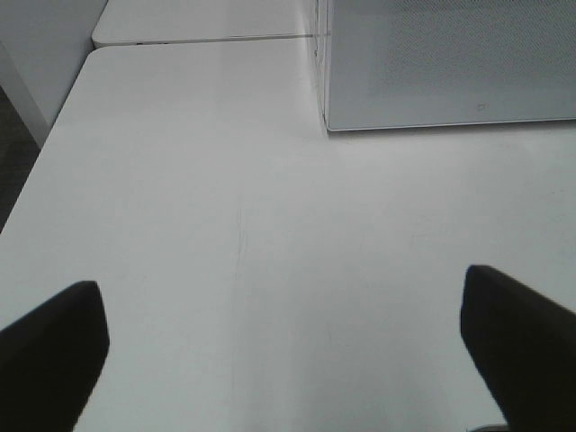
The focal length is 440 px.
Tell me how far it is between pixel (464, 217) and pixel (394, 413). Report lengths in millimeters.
About 211 millimeters apart.

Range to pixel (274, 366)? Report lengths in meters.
It's about 0.364 meters away.

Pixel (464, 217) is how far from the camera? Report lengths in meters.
The camera is 0.456 meters from pixel (464, 217).

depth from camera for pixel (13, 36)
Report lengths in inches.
Close to 20.0 inches.

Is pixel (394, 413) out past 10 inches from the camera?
yes

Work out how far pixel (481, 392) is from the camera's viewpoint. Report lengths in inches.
Maybe 13.6 inches.

